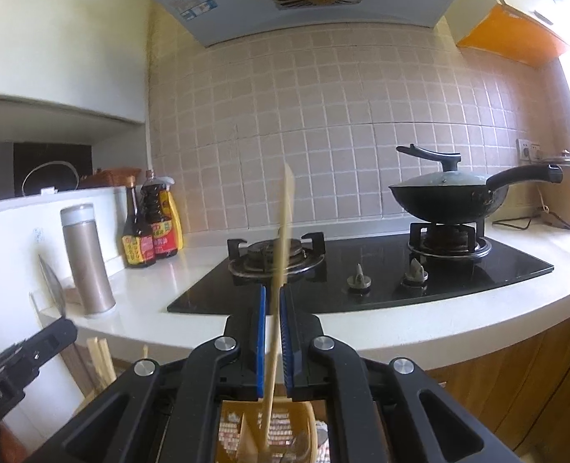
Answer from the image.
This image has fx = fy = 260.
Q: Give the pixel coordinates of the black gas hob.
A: (357, 278)
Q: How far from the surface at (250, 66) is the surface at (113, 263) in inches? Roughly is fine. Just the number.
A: 31
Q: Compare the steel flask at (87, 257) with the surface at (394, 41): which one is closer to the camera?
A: steel flask at (87, 257)
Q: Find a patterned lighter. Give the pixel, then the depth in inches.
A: No patterned lighter in view.
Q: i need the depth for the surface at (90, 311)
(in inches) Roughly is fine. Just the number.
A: 14
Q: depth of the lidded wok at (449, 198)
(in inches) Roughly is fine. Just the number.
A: 16
